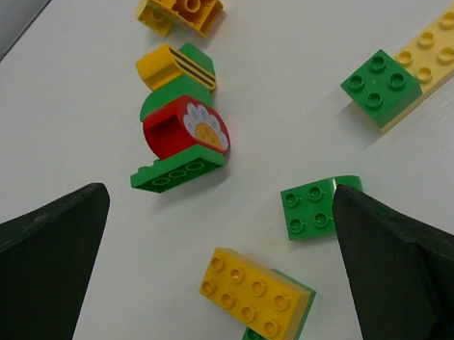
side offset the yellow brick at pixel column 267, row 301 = 2.6 centimetres right
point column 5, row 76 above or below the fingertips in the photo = above
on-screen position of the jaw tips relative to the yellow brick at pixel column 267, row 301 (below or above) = above
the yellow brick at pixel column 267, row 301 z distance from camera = 21.6 centimetres
